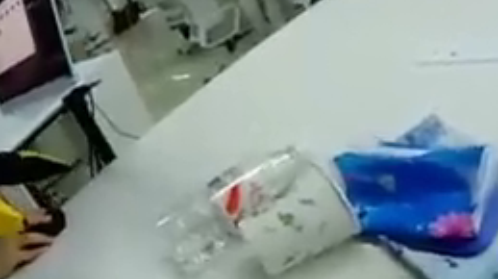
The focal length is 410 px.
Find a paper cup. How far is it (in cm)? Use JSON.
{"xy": [310, 220], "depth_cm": 30.0}
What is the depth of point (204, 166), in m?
0.548
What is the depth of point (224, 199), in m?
0.369
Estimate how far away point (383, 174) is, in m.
0.329
